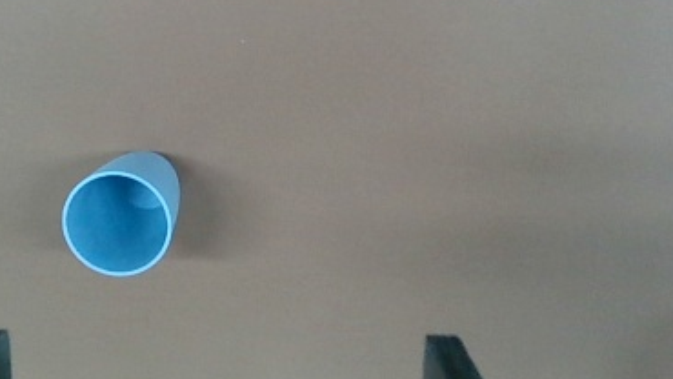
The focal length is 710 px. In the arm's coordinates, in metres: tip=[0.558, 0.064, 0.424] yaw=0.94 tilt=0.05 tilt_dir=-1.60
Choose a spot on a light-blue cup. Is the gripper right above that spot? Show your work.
Light-blue cup: at (122, 210)
Where the gripper would land: (273, 93)
Offset right in the picture ≈ -0.125 m
Offset up in the picture ≈ -0.094 m
Picture right, in the arm's axes = (cos(yaw), sin(yaw)) = (cos(0.94), sin(0.94)) = (0.590, 0.808)
Picture up, in the arm's axes = (-sin(yaw), cos(yaw)) = (-0.808, 0.590)
Move = offset right · picture right + offset up · picture up = -0.125 · (0.590, 0.808) + (-0.094) · (-0.808, 0.590) = (0.002, -0.156) m
Goal = tip + move = (0.558, 0.064) + (0.002, -0.156) = (0.560, -0.092) m
Distance to move = √(0.002² + (-0.156)²) = 0.156 m
Lined up (within 0.02 m)? 0.156 ≥ 0.02, so no
